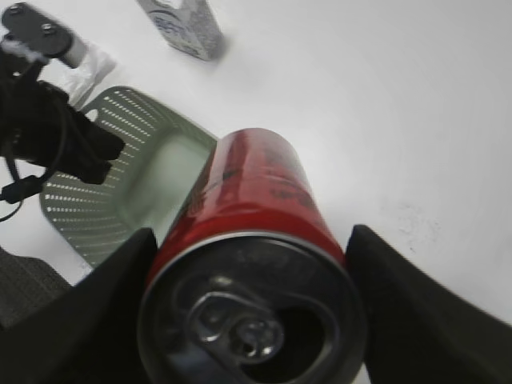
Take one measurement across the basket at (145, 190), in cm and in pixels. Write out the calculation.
Real size ≈ 17.5 cm
Opposite edges: (81, 253), (161, 104)
Size in the image = √((161 - 81)² + (253 - 104)²) = 169 px
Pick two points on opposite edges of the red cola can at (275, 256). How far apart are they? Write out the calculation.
Real size ≈ 4.5 cm
Opposite edges: (157, 256), (343, 256)
Size in the image = 343 - 157 = 186 px
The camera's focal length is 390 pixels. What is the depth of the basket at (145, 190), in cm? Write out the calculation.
Distance from the camera = focal length × real size / size in the image = 390 × 17.5 / 169 = 40.4 cm
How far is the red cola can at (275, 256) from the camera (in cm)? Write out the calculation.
Distance from the camera = focal length × real size / size in the image = 390 × 4.5 / 186 = 9.4 cm
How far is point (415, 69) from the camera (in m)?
0.433
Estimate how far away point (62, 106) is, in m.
0.300
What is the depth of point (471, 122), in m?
0.411
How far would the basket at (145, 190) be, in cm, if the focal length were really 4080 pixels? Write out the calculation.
Distance from the camera = focal length × real size / size in the image = 4080 × 17.5 / 169 = 422.5 cm
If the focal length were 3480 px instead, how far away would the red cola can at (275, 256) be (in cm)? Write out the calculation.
Distance from the camera = focal length × real size / size in the image = 3480 × 4.5 / 186 = 84.2 cm
